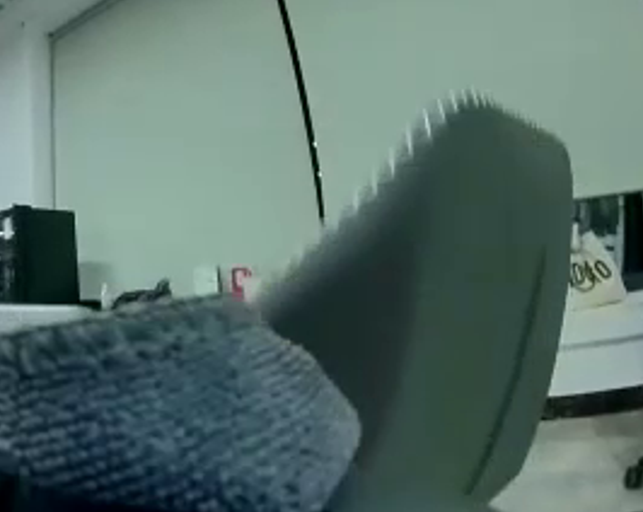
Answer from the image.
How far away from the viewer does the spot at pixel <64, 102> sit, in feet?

About 6.6 ft

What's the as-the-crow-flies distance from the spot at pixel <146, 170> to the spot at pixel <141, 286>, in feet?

About 2.3 ft

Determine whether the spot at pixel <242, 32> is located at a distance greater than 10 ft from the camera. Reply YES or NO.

NO

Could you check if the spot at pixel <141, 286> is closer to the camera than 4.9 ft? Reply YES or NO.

NO

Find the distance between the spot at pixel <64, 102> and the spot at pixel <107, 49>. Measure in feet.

About 1.7 ft

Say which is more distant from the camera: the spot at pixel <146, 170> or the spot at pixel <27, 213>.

The spot at pixel <146, 170>

